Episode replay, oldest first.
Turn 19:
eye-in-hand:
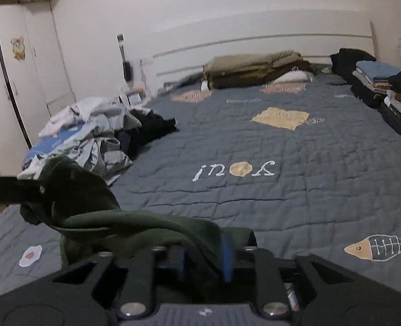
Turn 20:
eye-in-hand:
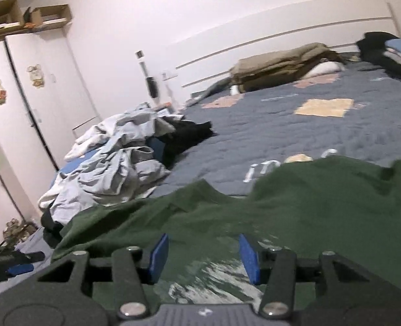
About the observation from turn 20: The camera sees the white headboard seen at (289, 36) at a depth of 141.9 centimetres.
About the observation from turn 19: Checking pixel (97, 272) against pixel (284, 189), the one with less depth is pixel (97, 272).
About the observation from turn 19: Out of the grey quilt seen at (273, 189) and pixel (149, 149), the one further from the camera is pixel (149, 149).
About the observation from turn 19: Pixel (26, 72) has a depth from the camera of 171.9 centimetres.
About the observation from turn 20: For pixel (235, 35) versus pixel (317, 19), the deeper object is pixel (235, 35).
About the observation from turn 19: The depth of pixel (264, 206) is 45.1 centimetres.
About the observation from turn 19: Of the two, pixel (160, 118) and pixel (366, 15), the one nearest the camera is pixel (160, 118).
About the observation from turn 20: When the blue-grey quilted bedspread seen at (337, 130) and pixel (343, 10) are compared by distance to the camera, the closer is the blue-grey quilted bedspread seen at (337, 130).
